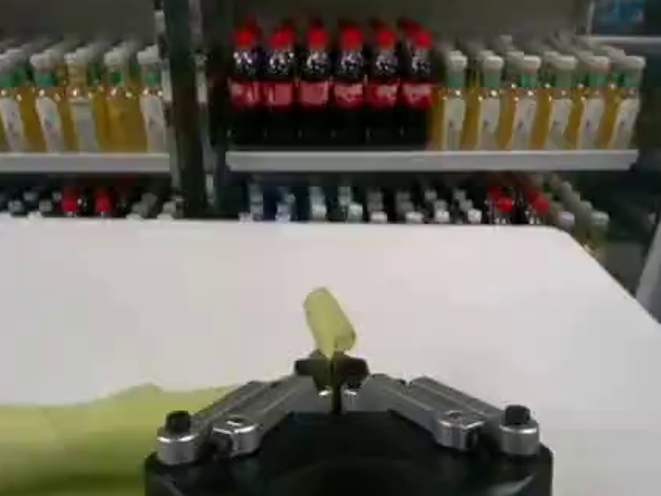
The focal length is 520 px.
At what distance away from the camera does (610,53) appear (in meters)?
1.11

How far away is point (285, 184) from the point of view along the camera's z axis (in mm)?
1311

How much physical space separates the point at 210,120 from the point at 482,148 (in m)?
0.57

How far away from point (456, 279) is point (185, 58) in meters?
0.68

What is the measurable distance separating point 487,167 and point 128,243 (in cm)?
81.4

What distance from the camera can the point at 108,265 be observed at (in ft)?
1.67

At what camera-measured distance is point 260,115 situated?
3.579ft

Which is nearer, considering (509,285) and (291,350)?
(291,350)

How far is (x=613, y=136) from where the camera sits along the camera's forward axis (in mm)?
1115

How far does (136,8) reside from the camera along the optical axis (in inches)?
48.50

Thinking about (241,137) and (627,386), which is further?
(241,137)

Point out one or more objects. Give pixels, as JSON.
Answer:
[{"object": "shirt", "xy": [328, 321]}]

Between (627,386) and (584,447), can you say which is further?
(627,386)

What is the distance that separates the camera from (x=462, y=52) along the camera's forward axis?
1.15 m

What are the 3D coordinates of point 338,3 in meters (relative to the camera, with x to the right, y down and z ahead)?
(0.018, -0.585, 1.246)

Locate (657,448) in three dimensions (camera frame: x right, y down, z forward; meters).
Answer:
(0.202, 0.124, 0.318)

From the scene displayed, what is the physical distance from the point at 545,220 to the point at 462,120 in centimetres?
31.3

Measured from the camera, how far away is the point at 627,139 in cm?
112.0
